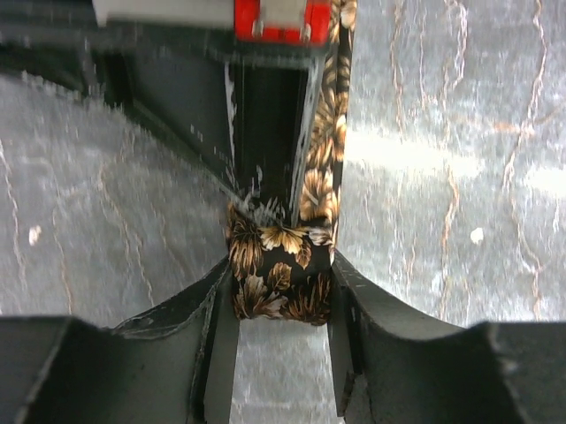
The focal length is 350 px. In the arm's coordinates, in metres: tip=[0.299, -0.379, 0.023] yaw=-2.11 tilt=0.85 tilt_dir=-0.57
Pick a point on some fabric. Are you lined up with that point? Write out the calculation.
Fabric: at (281, 264)
Where the gripper would land if lowered vertically: (284, 256)
Error right in the image ≈ -0.002 m
Error up in the image ≈ 0.001 m
Image right, in the arm's axes = (cos(yaw), sin(yaw)) = (cos(-2.11), sin(-2.11)) = (-0.513, -0.858)
Image up, in the arm's axes = (-sin(yaw), cos(yaw)) = (0.858, -0.513)
Move = error right · image right + error up · image up = -0.002 · (-0.513, -0.858) + 0.001 · (0.858, -0.513) = (0.002, 0.001) m
New position = tip + move = (0.299, -0.379) + (0.002, 0.001) = (0.301, -0.378) m
Distance to move = √(0.002² + 0.001²) = 0.002 m
Lined up (within 0.02 m)? 0.002 < 0.02, so yes
